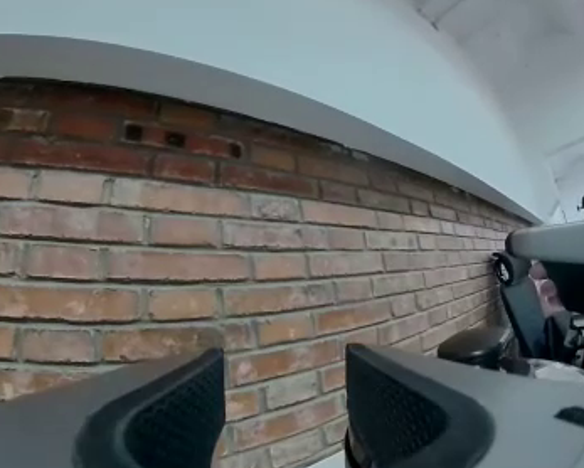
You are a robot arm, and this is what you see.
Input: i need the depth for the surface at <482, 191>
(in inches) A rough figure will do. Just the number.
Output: 38
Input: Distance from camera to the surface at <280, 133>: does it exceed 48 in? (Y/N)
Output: N
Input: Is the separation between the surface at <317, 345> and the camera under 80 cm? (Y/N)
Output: Y
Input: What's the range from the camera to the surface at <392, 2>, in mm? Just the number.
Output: 988
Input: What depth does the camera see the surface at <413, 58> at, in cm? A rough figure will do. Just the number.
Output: 80
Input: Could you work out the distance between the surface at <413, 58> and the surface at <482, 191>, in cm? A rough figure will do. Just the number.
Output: 62
